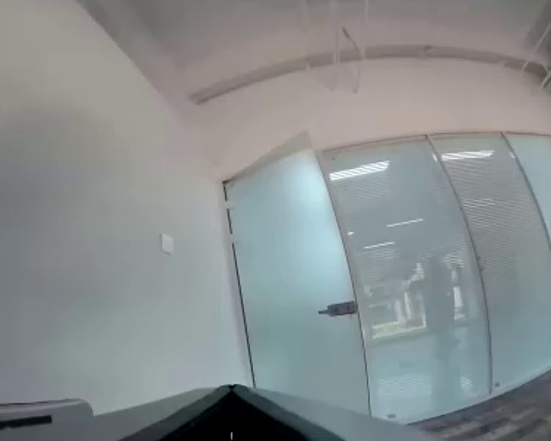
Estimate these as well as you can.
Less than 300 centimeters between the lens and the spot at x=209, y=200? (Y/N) Y
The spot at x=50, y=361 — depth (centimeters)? 27.8
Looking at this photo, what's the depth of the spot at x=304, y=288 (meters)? 1.429
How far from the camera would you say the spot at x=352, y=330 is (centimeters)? 126.7
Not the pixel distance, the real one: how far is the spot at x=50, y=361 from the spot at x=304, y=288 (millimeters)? 1368
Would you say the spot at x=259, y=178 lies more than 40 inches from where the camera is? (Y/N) Y
